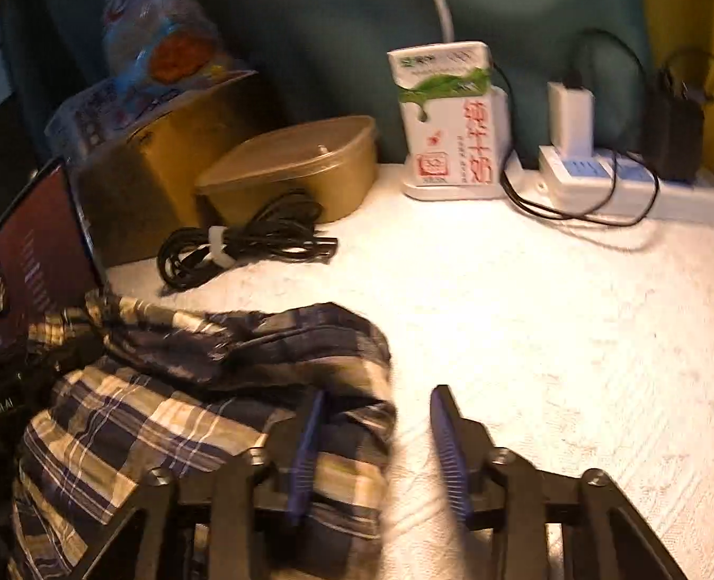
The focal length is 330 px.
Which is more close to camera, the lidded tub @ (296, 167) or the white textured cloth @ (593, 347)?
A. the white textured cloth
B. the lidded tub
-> A
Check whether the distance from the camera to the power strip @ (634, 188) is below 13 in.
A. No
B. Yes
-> B
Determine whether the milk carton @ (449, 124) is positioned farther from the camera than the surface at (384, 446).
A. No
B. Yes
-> B
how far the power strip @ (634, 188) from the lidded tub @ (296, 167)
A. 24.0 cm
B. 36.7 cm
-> A
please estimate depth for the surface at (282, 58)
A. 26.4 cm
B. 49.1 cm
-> A
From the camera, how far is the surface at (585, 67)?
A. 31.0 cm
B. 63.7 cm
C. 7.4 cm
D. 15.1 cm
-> D
